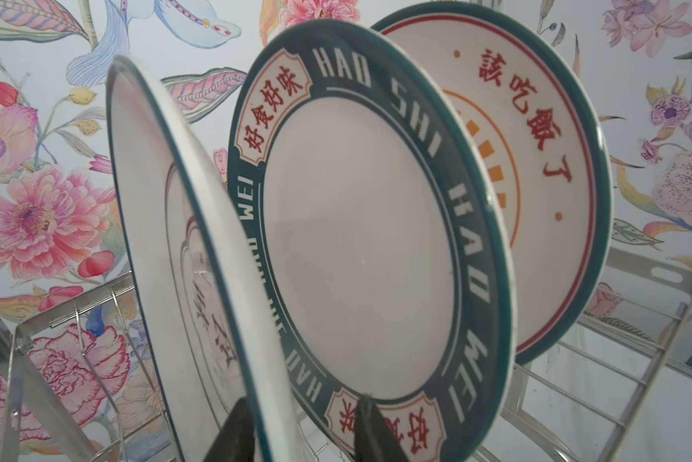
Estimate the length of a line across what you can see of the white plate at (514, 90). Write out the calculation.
Real size ≈ 13.6 cm
Edges: (454, 2), (585, 305)
Size in the image = sqrt((585 - 454)^2 + (305 - 2)^2) = 330 px
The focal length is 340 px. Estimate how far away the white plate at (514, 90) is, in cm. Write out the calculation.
Depth = focal length * real size / size in the image = 340 * 13.6 / 330 = 14.0 cm
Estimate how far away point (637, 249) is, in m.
0.52
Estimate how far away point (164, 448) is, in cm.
50.1
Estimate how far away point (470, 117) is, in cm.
17.5
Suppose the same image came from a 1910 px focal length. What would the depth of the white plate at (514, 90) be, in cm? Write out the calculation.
Depth = focal length * real size / size in the image = 1910 * 13.6 / 330 = 78.7 cm
